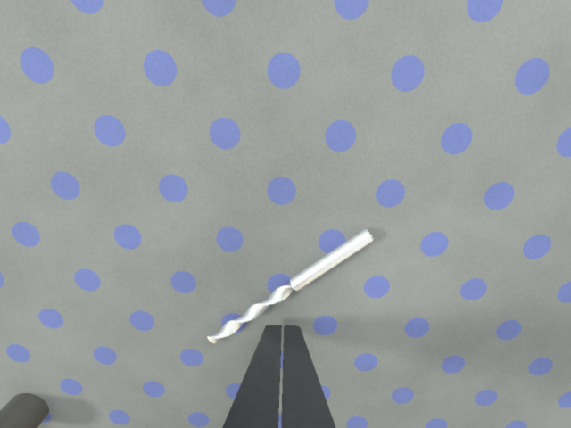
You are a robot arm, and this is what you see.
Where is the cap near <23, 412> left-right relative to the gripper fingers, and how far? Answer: 10.2 cm to the left
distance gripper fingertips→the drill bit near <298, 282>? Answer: 2.1 cm
